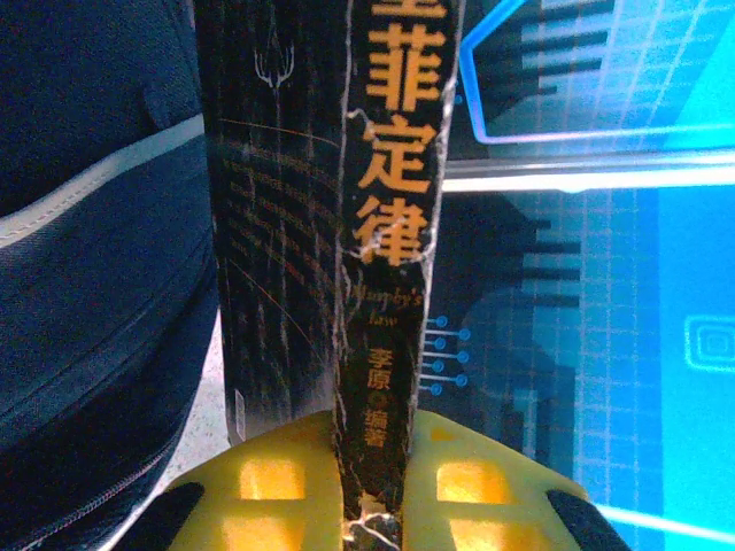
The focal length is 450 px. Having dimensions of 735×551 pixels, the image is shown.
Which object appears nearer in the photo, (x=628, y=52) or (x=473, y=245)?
(x=628, y=52)

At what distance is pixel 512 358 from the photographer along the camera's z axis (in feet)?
2.30

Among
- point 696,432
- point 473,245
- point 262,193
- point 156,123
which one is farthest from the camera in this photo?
point 473,245

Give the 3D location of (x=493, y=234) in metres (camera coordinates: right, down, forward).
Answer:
(0.214, -0.068, 0.759)

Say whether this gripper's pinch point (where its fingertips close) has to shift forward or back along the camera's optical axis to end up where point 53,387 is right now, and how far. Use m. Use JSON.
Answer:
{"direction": "forward", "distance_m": 0.062}

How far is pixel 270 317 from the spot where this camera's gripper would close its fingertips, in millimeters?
53

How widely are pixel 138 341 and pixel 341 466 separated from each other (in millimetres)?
150

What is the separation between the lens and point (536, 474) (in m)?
0.07

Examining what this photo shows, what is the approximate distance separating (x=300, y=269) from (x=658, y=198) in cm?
74.8

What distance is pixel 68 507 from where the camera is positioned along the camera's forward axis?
16.1 cm

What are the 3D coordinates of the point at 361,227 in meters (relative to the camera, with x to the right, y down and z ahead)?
(-0.001, -0.006, 0.062)

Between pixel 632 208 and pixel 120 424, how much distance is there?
2.438ft

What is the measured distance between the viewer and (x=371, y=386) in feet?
0.23

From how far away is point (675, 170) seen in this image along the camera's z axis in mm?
660

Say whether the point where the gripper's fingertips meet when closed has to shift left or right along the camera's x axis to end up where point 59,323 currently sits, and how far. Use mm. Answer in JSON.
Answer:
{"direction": "left", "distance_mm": 109}

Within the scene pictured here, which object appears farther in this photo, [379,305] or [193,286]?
[193,286]

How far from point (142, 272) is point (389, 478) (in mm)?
161

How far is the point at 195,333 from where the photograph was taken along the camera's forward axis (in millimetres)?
233

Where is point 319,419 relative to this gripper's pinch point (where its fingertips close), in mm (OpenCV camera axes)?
(-10, -7, -8)

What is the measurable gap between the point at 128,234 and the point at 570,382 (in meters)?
0.65

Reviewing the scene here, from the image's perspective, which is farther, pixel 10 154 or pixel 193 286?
pixel 193 286

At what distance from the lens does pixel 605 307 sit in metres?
0.68

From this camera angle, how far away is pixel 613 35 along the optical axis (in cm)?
46.3

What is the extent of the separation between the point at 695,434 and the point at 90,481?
2.328 ft

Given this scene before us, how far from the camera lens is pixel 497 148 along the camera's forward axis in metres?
0.71

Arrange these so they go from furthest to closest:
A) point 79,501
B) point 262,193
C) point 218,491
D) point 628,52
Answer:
point 628,52
point 79,501
point 262,193
point 218,491

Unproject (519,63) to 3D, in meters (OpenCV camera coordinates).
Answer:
(0.179, -0.249, 0.522)
